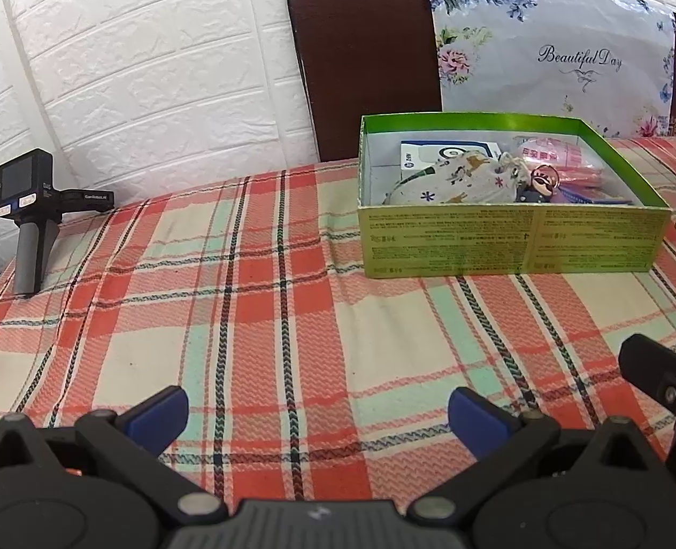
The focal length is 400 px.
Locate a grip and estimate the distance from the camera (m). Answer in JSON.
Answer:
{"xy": [30, 209], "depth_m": 0.374}

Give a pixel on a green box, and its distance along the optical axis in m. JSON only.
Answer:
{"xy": [509, 244], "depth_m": 0.287}

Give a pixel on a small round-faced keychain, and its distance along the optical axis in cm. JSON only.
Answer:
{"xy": [544, 179], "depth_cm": 33.3}

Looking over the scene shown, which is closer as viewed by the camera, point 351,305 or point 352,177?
point 351,305

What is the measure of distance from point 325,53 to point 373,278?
0.30m

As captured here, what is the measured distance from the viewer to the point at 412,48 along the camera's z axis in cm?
43.1

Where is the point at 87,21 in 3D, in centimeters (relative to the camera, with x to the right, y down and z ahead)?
(-31.1, -33.2, 35.9)

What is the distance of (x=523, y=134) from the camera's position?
1.371 feet

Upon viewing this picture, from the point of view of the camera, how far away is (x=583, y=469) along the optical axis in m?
0.06

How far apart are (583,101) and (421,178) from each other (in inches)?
14.93

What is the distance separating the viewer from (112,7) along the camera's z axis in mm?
357

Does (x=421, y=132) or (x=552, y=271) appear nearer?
(x=552, y=271)

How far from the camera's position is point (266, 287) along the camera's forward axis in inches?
13.23

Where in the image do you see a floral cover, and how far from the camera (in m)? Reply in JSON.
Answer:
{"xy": [523, 59], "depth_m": 0.441}

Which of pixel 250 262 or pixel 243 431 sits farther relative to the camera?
pixel 250 262

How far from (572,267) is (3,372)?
54.5cm

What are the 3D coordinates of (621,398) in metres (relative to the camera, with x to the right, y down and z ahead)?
(0.191, 0.079, 0.208)

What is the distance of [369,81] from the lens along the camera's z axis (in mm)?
458

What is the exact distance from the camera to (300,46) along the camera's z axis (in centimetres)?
42.8

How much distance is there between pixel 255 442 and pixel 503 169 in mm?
285

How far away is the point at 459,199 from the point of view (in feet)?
0.99

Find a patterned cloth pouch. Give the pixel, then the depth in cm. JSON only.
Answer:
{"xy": [455, 187], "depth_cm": 30.9}
